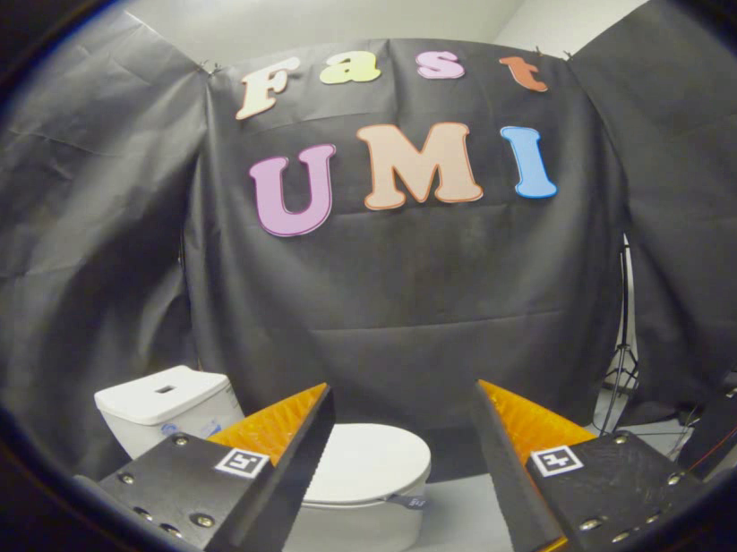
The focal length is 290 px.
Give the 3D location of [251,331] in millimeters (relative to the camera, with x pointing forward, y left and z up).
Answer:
(900, 391, -206)

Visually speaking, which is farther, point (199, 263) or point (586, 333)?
point (199, 263)

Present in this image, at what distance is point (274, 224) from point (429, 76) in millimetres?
833

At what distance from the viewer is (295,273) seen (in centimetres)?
88.8

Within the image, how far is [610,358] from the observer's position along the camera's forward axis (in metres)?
0.74

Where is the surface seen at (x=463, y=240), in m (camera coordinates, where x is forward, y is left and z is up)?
(0.801, -0.269, 0.119)

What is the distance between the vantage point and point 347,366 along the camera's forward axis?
830 millimetres

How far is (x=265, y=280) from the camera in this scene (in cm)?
90.3

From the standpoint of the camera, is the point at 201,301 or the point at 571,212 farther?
the point at 201,301

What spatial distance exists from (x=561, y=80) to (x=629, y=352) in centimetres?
137.0

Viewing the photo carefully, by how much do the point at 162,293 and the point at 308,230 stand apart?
0.54 m

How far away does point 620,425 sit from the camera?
629mm

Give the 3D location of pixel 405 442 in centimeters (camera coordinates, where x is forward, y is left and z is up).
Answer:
(46.6, -5.7, -35.9)

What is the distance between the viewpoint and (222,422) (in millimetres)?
535

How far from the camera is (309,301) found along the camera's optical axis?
34.26 inches

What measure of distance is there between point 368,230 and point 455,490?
0.95 m

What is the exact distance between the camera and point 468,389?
2.485 ft

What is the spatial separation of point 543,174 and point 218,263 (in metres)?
1.14

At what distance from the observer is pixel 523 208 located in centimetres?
79.5

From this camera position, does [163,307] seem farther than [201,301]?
No

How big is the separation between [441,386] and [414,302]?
292 millimetres
